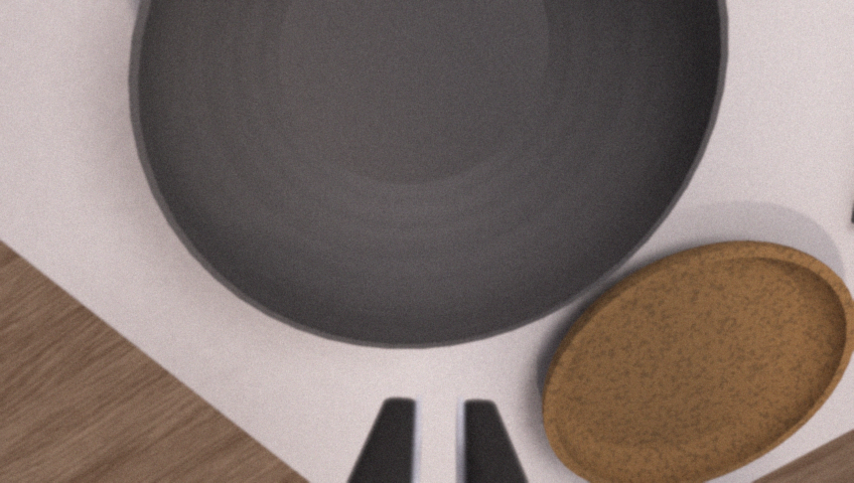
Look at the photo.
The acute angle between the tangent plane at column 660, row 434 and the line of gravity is 90 deg.
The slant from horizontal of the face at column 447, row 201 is 33 deg.
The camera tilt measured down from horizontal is 55 deg.
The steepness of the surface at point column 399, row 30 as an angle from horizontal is 0 deg.
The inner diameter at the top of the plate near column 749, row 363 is 5.3 inches.
